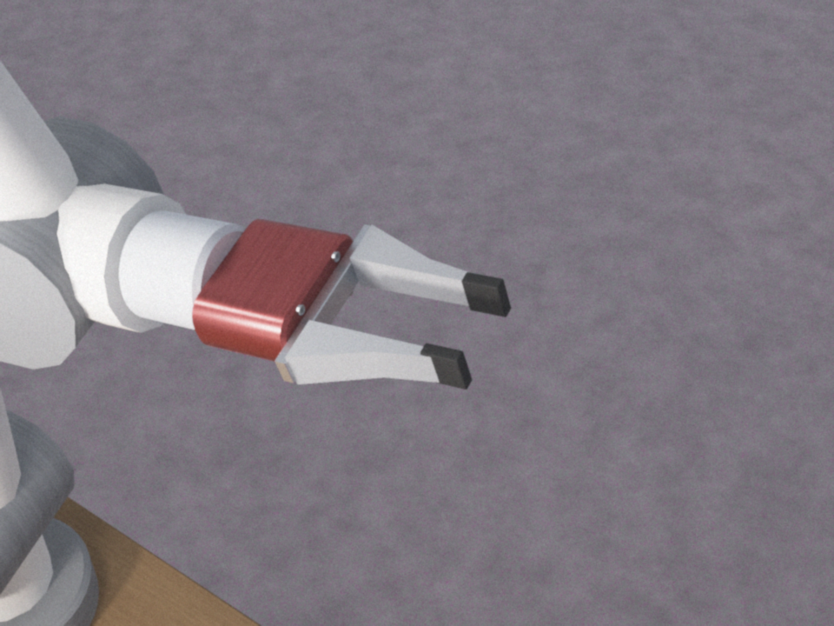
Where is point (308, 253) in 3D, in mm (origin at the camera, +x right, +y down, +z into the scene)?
(-50, -27, 608)

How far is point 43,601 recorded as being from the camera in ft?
2.850

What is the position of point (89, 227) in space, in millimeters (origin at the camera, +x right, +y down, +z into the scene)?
(-157, -41, 633)

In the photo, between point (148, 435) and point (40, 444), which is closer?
point (40, 444)

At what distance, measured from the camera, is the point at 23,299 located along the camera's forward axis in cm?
64.3

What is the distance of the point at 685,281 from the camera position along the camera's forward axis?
2.509 m

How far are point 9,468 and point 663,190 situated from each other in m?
2.093

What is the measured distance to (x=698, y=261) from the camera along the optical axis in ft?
8.367

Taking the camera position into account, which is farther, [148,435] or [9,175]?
[148,435]

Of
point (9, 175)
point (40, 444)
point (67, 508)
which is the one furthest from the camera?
point (67, 508)

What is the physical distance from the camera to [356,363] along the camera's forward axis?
1.882 feet

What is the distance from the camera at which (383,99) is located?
298.2cm

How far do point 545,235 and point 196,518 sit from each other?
0.922 m

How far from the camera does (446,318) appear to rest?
2.452 m

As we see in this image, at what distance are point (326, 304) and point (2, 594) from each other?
1.238 feet

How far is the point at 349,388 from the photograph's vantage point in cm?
232.9

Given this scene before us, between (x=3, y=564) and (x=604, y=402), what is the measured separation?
1597mm

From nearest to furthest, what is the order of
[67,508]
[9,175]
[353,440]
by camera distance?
[9,175] → [67,508] → [353,440]

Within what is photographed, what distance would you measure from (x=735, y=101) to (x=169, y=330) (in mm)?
1363

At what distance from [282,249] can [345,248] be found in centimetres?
2.9

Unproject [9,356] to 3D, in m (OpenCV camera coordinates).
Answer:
(-0.210, 0.023, 0.680)

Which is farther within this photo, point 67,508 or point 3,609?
point 67,508

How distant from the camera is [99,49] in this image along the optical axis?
3168 mm
